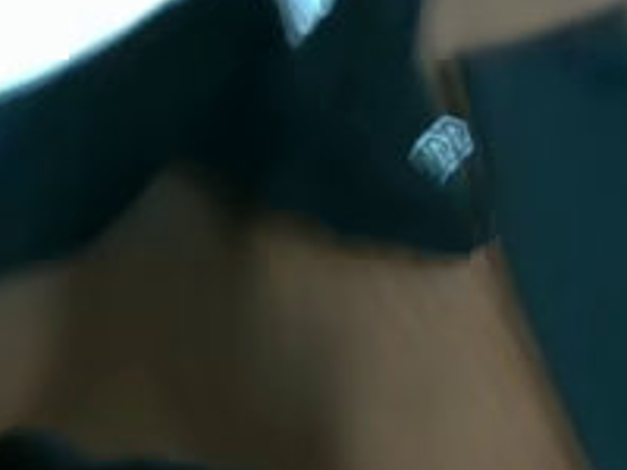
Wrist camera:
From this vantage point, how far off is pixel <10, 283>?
Looks like 28.3 cm.
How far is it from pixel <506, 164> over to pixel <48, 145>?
Around 18.7 cm, point to point.
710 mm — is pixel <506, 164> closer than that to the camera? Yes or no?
yes
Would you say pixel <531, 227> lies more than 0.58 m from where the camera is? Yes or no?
no
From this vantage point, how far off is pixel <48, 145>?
It's about 28.8 cm away.
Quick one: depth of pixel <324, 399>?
Around 32.8 cm.
